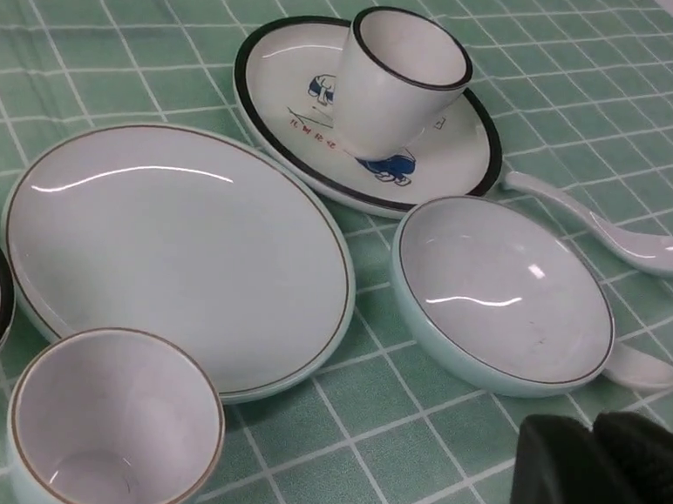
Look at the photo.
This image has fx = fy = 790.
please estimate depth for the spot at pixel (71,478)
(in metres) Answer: About 0.31 metres.
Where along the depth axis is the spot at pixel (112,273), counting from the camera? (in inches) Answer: About 15 inches.
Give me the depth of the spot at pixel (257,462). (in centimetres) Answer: About 35 centimetres.
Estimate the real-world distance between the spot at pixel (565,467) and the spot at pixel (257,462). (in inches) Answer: About 11 inches.
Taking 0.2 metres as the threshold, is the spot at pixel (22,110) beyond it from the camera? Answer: Yes.
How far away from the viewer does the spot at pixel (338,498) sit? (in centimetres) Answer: About 36 centimetres.
